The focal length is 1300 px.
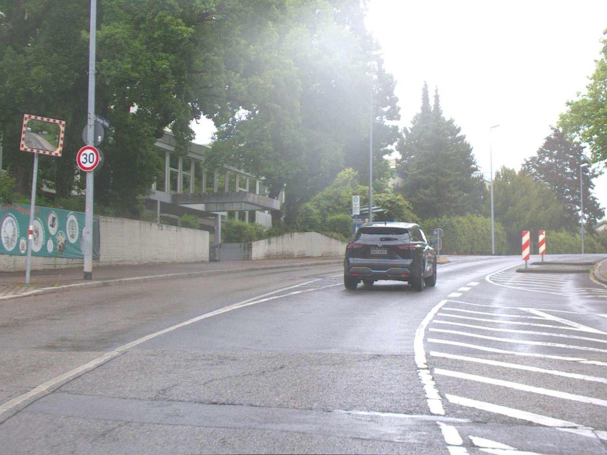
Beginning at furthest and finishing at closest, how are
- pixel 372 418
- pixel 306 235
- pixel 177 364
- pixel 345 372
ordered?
pixel 306 235
pixel 177 364
pixel 345 372
pixel 372 418

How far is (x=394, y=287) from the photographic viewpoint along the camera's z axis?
29431 mm

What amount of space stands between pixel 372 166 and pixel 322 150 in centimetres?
948

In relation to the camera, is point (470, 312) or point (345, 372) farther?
point (470, 312)

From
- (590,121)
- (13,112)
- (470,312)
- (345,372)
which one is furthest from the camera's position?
(590,121)

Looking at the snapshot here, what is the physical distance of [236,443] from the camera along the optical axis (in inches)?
336

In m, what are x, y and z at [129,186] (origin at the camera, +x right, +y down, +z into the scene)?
(-6.02, -1.40, 44.79)

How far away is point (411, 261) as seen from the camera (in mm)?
29207

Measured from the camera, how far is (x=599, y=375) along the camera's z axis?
12397 millimetres

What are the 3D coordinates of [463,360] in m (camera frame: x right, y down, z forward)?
(1.70, 1.40, 13.89)

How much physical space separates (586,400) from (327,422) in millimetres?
2464

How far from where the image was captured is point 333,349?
15.2m

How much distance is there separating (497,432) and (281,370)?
380cm

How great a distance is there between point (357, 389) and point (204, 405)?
4.94 feet

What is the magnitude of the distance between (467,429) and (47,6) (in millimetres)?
28316

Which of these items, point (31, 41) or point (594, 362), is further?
point (31, 41)

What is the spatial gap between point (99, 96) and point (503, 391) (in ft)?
93.6

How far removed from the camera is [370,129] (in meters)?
62.2

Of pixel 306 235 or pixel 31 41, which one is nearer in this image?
pixel 31 41

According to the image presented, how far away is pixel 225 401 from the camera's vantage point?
10715mm

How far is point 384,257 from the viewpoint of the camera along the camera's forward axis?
96.0 feet

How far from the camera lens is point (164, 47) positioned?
3412cm

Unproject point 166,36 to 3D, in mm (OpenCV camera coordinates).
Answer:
(-3636, -5042, 34508)
